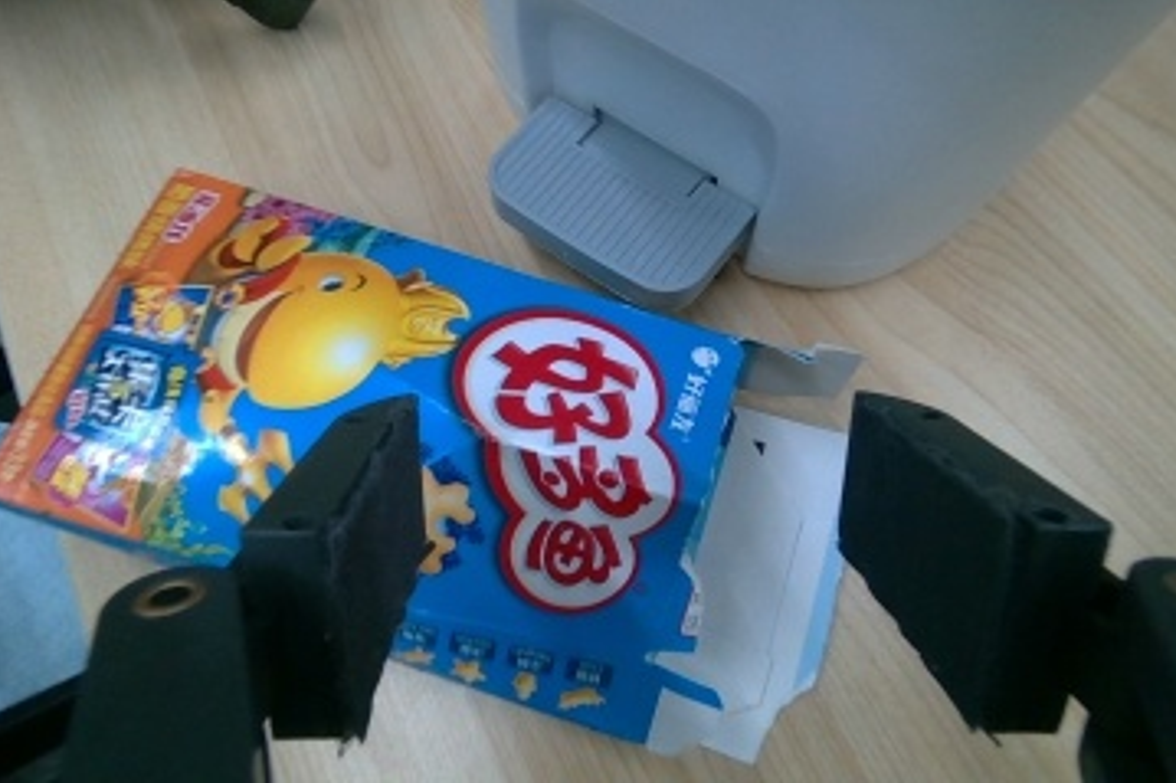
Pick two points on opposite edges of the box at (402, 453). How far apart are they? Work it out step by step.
Actual span ≈ 19.4 cm
Opposite edges: (58, 359), (838, 574)
Span in pixels = √((838 − 58)² + (574 − 359)²) = 809 px
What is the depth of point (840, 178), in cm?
15.7
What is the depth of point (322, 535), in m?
0.067
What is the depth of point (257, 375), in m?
0.149
